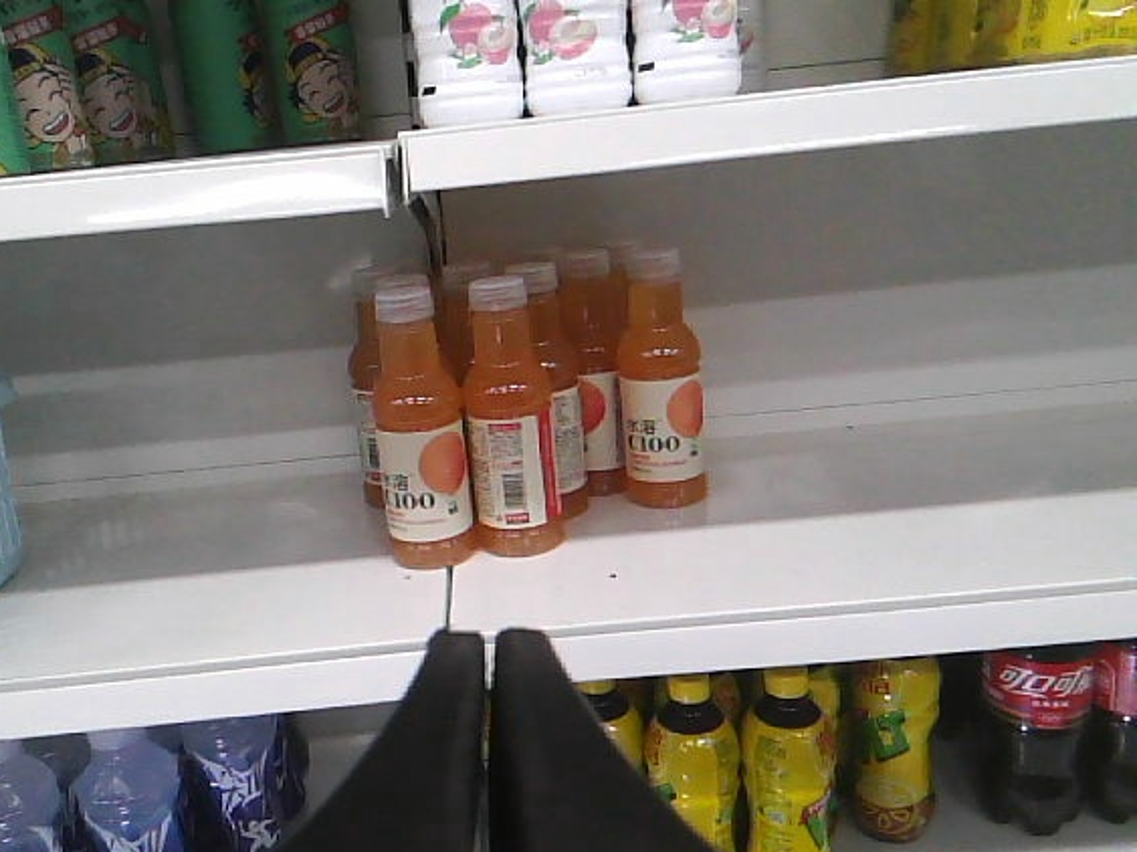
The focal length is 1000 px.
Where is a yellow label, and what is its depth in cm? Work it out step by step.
Location: (784, 758)
Endpoints: (750, 799), (829, 799)
Apparent size = 829 - 750 = 79 px
Real size: about 5.4 cm
Distance = focal length * real size / apparent size = 1000 * 5.4 / 79 = 68.4 cm
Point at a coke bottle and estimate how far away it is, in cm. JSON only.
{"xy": [1037, 691], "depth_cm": 76.9}
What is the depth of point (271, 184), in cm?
51.9
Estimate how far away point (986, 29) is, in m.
0.658
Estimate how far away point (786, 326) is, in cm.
89.9
